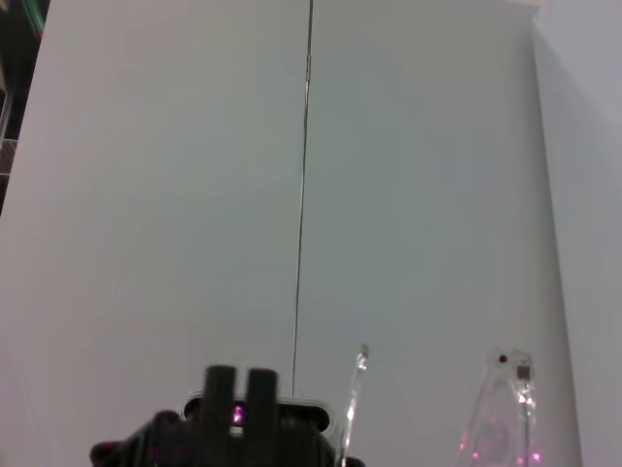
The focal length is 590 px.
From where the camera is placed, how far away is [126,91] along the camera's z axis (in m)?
0.771

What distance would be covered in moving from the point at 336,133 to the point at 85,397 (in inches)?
18.05

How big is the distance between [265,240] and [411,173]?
0.218 meters

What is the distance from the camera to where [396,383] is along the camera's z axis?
74.6cm

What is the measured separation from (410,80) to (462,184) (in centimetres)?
16.4

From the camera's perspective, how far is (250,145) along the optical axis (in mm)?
783

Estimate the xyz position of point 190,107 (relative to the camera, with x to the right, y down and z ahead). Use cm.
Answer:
(-16.7, -16.8, 77.5)

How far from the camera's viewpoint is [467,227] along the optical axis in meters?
0.803

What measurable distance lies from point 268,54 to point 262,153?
137 mm

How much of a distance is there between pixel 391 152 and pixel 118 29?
395 millimetres

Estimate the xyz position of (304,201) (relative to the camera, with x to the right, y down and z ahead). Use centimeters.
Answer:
(-1.7, -4.5, 79.0)

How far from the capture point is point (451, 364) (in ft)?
2.490

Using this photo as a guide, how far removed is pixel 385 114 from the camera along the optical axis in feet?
2.675

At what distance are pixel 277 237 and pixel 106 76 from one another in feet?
0.999

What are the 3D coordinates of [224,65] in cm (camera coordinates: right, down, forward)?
(-12.4, -22.7, 79.2)

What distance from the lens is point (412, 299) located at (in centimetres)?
77.0

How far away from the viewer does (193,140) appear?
774 millimetres

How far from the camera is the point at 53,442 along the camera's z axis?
69.2cm
